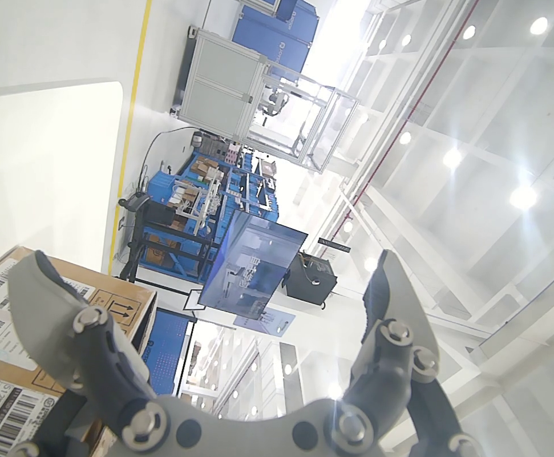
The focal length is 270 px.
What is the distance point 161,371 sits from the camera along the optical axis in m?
3.271

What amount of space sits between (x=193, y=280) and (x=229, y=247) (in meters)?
1.078

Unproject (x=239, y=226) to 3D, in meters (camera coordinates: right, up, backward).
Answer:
(-0.370, 0.022, -2.704)

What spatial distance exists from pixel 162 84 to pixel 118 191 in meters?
1.106

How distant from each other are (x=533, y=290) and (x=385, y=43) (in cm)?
858.0

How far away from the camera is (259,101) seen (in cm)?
318.4

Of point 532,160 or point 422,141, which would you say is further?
point 422,141

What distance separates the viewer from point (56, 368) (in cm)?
9.2

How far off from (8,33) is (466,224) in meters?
8.246

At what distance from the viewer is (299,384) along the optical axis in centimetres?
662.8

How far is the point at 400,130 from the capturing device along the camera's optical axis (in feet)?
31.262

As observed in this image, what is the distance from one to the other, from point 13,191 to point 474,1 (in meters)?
10.786

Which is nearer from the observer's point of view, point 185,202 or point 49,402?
point 49,402

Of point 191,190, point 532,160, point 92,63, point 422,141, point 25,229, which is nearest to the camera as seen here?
point 25,229

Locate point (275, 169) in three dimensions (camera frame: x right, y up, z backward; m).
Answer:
(-0.039, 1.587, -7.504)

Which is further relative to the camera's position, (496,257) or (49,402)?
(496,257)

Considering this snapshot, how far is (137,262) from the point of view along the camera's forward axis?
3264mm

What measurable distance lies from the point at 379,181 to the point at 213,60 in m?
8.275

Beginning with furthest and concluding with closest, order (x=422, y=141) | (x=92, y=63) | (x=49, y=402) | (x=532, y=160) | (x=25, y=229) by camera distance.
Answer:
(x=422, y=141), (x=532, y=160), (x=92, y=63), (x=25, y=229), (x=49, y=402)

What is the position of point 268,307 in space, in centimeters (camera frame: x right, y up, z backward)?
(-12.5, -116.8, -398.6)

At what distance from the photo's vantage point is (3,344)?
190mm

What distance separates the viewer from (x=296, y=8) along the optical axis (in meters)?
6.035

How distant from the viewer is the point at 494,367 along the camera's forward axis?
14.950 feet
